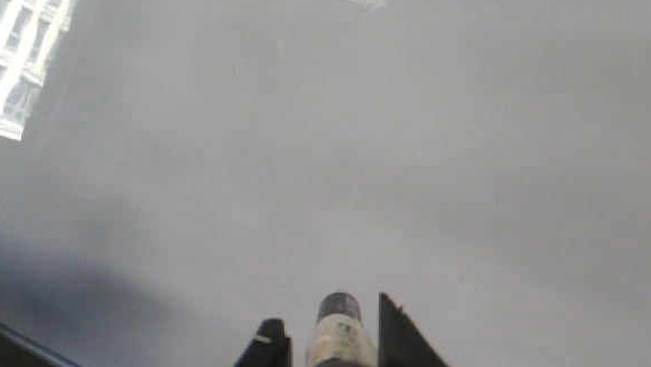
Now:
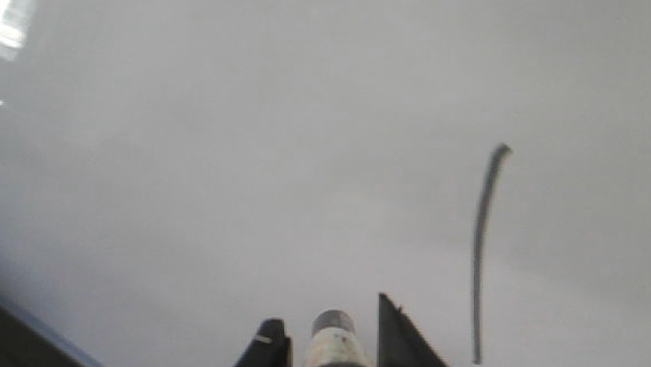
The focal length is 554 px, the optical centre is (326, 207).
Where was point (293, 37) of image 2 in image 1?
[292, 43]
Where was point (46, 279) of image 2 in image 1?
[73, 304]
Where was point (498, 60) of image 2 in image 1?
[456, 35]
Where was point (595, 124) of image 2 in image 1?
[535, 73]
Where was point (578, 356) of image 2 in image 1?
[549, 270]
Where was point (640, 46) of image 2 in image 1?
[559, 7]
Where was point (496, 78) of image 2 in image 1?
[456, 49]
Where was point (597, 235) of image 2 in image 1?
[549, 162]
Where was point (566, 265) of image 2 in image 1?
[530, 193]
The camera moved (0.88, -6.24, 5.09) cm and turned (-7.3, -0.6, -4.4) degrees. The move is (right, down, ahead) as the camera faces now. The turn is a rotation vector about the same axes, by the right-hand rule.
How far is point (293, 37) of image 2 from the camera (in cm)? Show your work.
Match in image 1: (292, 43)
Lens distortion: small
Corrected for the turn = (292, 43) rotated by (7.3, 0.6, 4.4) degrees = (312, -39)
Shift in y = -39 - 37 = -76 px
Pixels from centre = -39 - 207 = -246 px
Depth = (focal length × move down - pixels from centre × move ahead) / shift = (554 × (-6.24) - (-246) × 5.09) / (-76) = (-3456.96 - (-1252.14)) / (-76) = -2204.82 / (-76) = 29.0 cm
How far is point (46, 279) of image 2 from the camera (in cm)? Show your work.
Match in image 1: (73, 304)
Lens distortion: small
Corrected for the turn = (73, 304) rotated by (7.3, 0.6, 4.4) degrees = (79, 213)
Shift in y = 213 - 279 = -66 px
Pixels from centre = 213 - 207 = 6 px
Depth = (focal length × move down - pixels from centre × move ahead) / shift = (554 × (-6.24) - 6 × 5.09) / (-66) = (-3456.96 - 30.54) / (-66) = -3487.5 / (-66) = 52.8 cm
